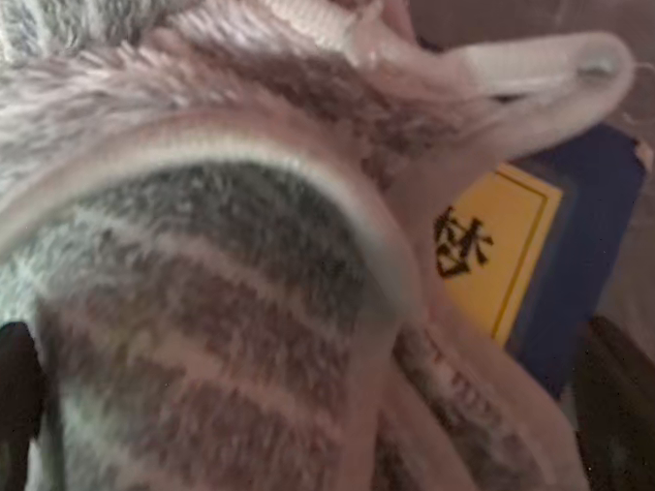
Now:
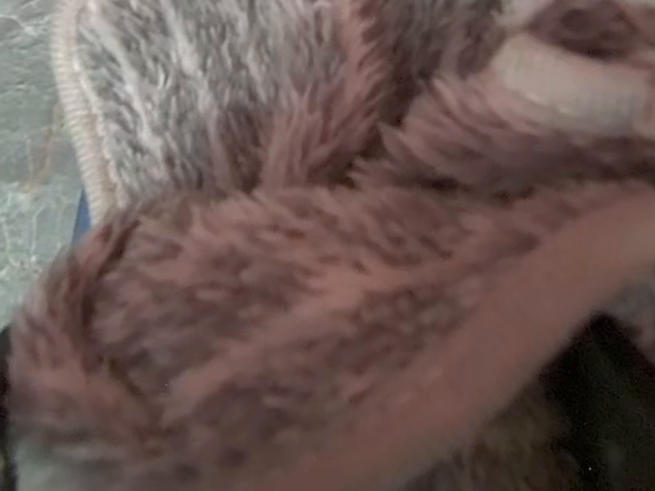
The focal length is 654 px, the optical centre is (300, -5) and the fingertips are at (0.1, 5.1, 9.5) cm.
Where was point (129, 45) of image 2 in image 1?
[46, 6]
